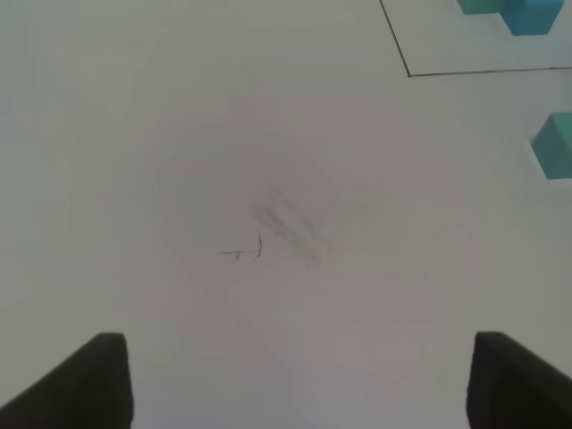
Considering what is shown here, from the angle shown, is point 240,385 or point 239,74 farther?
point 239,74

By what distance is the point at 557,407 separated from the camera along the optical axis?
89mm

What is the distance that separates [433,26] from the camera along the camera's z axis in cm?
60.3

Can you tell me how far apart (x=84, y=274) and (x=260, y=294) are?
0.13 metres

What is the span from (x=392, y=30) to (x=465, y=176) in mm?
204

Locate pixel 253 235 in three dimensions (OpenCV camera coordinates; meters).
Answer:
(-0.030, 0.014, 0.430)

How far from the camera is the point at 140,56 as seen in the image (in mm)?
538

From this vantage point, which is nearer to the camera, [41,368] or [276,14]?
[41,368]

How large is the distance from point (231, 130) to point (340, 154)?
3.99 inches

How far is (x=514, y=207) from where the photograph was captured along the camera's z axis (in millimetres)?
468

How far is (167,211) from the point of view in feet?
1.43

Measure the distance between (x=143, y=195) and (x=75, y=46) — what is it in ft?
0.65

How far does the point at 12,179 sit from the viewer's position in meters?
0.45

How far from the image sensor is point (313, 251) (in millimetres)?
426

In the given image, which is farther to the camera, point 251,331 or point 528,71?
point 528,71

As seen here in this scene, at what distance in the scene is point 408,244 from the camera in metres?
0.44

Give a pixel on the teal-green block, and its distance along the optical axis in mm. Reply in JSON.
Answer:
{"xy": [556, 142], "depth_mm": 479}

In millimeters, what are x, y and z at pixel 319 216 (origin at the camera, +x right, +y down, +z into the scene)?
(24, -1, 445)
